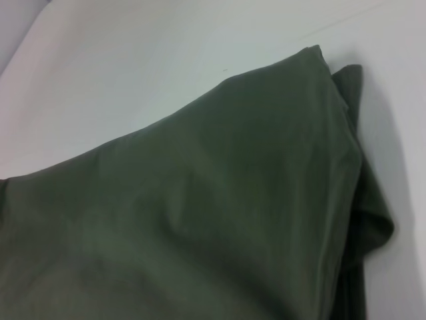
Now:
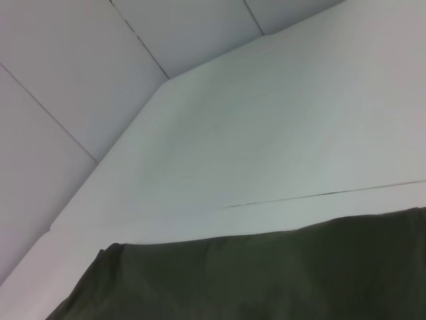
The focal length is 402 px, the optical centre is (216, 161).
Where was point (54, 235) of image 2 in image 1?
out of view
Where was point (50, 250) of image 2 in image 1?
out of view
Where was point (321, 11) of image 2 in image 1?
out of view
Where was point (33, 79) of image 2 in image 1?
out of view
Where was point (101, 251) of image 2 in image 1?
out of view
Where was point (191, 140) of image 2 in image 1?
[76, 59]
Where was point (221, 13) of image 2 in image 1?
out of view
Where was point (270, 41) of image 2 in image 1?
out of view
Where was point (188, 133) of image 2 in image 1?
[72, 52]
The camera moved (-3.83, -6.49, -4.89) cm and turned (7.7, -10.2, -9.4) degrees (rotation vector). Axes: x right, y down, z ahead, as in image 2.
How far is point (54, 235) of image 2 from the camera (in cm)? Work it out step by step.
Same point in image 1: out of view, so can't triangulate
Depth by eye ≈ 88.0 cm
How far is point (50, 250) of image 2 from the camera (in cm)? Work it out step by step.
Same point in image 1: out of view, so can't triangulate
Depth by eye ≈ 82.9 cm
